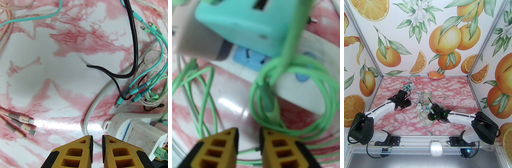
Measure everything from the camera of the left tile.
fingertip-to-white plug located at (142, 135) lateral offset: Right 70 millimetres
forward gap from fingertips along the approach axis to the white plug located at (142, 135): 20 millimetres
